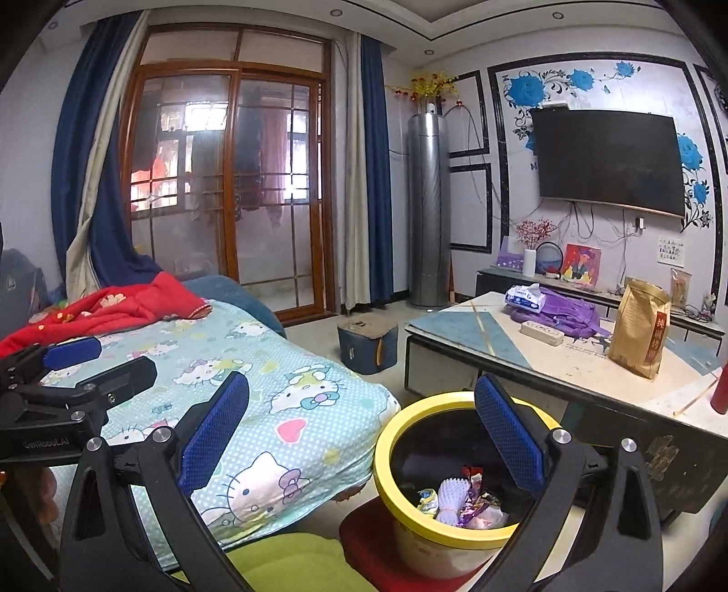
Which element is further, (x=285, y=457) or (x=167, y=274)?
(x=167, y=274)

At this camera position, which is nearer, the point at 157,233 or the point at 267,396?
the point at 267,396

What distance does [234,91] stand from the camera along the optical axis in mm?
1548

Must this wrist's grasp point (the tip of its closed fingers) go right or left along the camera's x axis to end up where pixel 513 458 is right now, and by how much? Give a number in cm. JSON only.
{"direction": "right", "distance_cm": 5.1}

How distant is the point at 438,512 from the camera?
1.237 ft

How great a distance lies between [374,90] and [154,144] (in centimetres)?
185.4

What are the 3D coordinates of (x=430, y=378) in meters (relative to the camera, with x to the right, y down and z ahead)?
(0.242, 0.280, 0.937)

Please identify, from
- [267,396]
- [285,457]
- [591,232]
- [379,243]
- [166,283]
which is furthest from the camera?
[379,243]

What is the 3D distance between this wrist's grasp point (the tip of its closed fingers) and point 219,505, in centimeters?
19.8

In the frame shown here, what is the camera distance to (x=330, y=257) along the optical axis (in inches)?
93.77

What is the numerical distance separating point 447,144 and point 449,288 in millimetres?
1404

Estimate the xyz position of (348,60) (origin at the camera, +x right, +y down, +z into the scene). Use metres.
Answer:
(-0.115, -2.134, 1.819)

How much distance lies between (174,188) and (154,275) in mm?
684

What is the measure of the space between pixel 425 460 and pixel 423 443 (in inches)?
1.93

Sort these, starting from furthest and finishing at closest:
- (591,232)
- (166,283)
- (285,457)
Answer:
(591,232)
(166,283)
(285,457)

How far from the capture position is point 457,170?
2346 mm

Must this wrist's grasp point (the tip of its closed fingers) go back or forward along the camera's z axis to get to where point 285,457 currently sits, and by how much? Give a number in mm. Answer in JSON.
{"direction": "forward", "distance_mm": 109}

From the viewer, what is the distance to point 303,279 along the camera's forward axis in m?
2.375

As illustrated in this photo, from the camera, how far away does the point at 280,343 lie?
505 millimetres

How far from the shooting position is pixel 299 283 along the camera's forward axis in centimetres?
235.7

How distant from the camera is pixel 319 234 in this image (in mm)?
2349

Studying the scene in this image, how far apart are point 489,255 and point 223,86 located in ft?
8.810

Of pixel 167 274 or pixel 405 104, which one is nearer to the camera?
pixel 167 274

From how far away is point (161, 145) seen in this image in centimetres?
138.7

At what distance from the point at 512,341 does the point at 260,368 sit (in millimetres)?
747

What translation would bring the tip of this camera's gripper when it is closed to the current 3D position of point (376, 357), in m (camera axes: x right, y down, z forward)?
(0.079, 0.267, 1.312)

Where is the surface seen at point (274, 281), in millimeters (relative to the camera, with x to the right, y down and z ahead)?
(-713, -146, 2215)
